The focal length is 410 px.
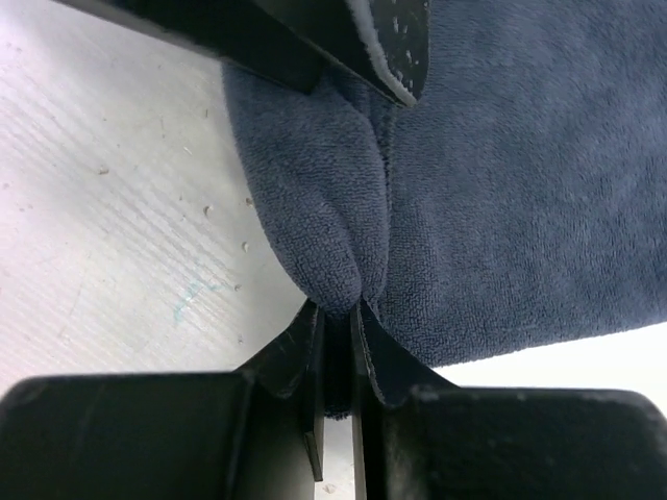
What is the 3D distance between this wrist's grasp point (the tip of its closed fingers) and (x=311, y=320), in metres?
0.035

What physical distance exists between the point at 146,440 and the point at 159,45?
14.0 cm

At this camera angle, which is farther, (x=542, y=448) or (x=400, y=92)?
(x=400, y=92)

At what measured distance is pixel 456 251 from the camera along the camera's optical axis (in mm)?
154

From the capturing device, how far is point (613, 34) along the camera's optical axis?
150 mm

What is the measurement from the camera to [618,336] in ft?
0.587

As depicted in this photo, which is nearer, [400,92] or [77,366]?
[400,92]

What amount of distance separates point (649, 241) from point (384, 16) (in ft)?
0.493

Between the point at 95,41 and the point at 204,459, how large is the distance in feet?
0.490

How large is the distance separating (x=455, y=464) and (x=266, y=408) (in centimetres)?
2.1

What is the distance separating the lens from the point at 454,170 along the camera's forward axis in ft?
0.494

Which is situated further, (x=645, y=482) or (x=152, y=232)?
(x=152, y=232)

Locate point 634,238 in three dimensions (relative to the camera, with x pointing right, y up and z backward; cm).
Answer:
(11.7, 0.7, -16.2)

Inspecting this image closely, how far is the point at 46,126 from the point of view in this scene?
134 millimetres

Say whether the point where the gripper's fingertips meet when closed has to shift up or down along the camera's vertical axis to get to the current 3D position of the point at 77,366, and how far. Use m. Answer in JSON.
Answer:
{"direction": "down", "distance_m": 0.022}

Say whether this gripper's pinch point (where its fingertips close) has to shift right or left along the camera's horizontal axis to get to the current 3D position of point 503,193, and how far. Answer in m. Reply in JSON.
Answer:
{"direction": "right", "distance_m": 0.063}

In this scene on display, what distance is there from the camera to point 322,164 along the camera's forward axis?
0.125 metres

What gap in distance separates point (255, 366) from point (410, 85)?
75 millimetres

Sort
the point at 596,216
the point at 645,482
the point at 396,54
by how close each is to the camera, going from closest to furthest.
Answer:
1. the point at 645,482
2. the point at 396,54
3. the point at 596,216

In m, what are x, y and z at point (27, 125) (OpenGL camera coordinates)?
(-0.103, 0.043, -0.133)

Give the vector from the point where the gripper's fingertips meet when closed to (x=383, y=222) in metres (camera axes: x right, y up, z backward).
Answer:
(0.015, 0.029, 0.016)

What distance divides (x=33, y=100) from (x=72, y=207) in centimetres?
3.6

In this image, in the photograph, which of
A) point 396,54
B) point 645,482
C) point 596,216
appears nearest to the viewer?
point 645,482

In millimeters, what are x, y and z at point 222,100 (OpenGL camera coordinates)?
(-41, 54, -140)

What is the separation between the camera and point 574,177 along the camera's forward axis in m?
0.157

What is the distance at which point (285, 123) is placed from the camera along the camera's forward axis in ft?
0.412

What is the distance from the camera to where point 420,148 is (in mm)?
147
